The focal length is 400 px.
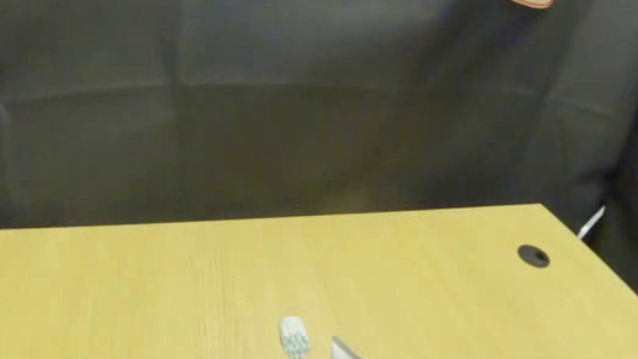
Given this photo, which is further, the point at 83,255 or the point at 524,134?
the point at 524,134

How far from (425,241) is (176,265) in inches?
13.98

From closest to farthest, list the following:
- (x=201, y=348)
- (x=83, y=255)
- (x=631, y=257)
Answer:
1. (x=201, y=348)
2. (x=83, y=255)
3. (x=631, y=257)

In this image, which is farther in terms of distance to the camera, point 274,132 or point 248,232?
point 274,132

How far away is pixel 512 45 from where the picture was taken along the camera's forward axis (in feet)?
2.038

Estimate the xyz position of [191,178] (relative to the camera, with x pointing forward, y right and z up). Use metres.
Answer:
(0.615, -0.211, 0.004)

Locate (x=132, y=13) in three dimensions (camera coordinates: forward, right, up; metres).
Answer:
(0.513, -0.294, 0.303)

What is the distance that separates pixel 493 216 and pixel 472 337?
323mm

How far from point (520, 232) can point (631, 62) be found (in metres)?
0.580

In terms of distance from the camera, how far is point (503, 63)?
63.4cm

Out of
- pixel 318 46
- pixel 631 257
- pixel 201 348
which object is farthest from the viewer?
pixel 631 257

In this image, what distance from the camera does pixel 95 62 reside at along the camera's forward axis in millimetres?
524

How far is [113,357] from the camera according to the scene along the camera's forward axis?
0.315m

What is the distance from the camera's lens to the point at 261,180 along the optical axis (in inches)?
25.13

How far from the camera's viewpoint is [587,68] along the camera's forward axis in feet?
2.151

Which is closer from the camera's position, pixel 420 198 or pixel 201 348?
pixel 201 348

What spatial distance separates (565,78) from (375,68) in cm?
41.7

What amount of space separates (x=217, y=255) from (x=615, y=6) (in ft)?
3.247

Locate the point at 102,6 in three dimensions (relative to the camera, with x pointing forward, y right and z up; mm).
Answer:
(497, -348, 324)

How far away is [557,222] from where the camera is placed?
64.9 centimetres

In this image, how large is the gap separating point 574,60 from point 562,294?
54.2 cm

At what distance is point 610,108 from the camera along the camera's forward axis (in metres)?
0.698

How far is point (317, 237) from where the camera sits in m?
0.544
